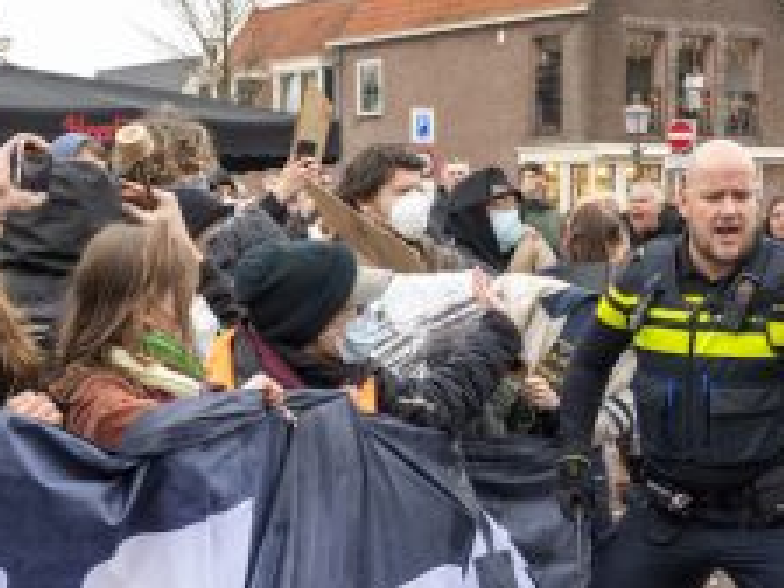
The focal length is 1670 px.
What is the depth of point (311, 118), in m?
7.797
